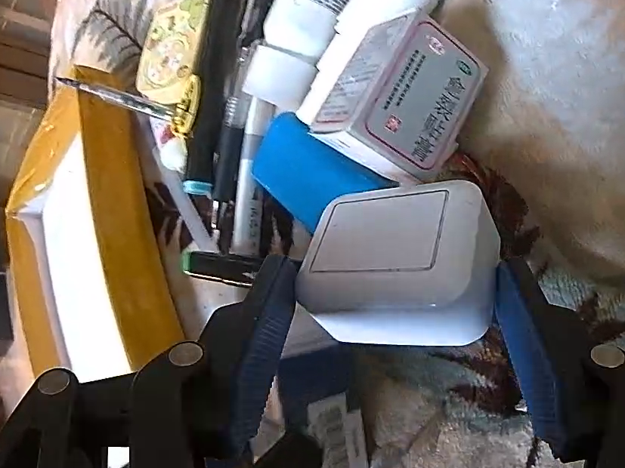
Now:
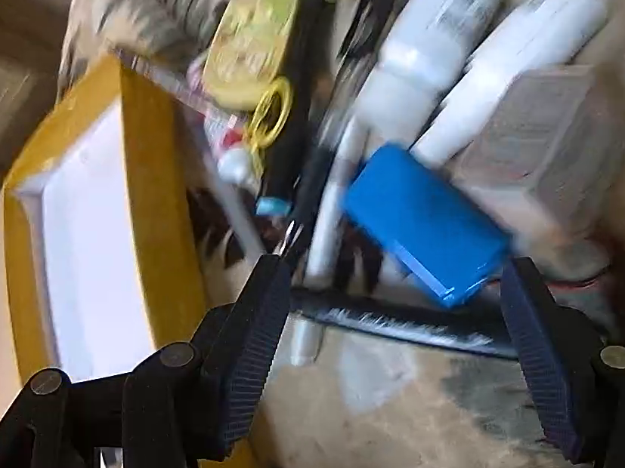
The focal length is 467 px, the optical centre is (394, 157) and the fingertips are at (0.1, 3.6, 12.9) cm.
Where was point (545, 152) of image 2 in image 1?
[367, 89]
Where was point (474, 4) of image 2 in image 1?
out of view
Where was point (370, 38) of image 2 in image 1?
[259, 20]
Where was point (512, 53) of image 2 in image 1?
[368, 8]
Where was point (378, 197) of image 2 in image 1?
[277, 163]
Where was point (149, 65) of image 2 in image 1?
[99, 80]
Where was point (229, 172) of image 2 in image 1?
[171, 163]
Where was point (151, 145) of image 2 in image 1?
[108, 151]
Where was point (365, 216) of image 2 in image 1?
[270, 183]
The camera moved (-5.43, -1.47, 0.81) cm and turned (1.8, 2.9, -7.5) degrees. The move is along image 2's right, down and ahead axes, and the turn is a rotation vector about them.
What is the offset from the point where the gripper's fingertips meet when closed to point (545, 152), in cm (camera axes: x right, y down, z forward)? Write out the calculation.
Match in image 1: (367, 89)
Lens distortion: small
With the camera's turn undone = (367, 89) rotated by (-1.8, -2.9, 7.5) degrees = (352, 99)
Disparity in x = 352 - 545 = -193 px
Pixels from centre = 352 - 394 = -42 px
Depth = (focal length × move right - pixels from centre × move ahead) / disparity = (467 × (-5.43) - (-42) × 0.81) / (-193) = (-2535.81 - (-34.02)) / (-193) = -2501.79 / (-193) = 13.0 cm
Right of the camera ≈ 4.4 cm
Down from the camera ≈ -0.1 cm
Offset = (right, down, depth) - fingertips = (4.4, -0.1, 13.0) - (0.1, 3.6, 12.9) = (4.3, -3.7, 0.1) cm
Between the fingers? no
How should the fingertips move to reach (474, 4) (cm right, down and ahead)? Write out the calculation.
Match in image 1: out of view, so can't triangulate
Depth ≈ 17.6 cm
Right of the camera ≈ 3.1 cm
Down from the camera ≈ -6.1 cm
Offset = (right, down, depth) - fingertips = (3.1, -6.1, 17.6) - (0.1, 3.6, 12.9) = (3.0, -9.7, 4.7) cm
Between the fingers? no
